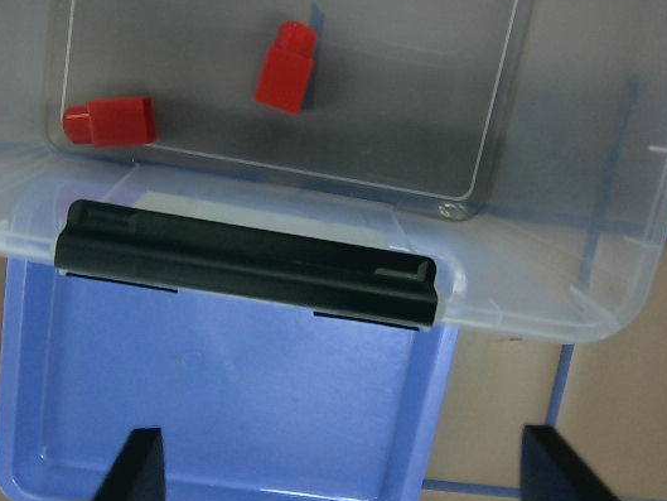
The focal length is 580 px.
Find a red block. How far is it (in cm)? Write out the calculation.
Location: (284, 82)
Opposite edges: (276, 107), (301, 24)
Size in the image = √((301 - 276)² + (107 - 24)²) = 87 px
Physical size ≈ 5.8 cm
Distance from the camera = focal length · physical size / size in the image = 580 · 5.8 / 87 = 38.7 cm
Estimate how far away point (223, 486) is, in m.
0.479
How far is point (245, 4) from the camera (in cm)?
40.6
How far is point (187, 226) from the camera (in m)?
0.272
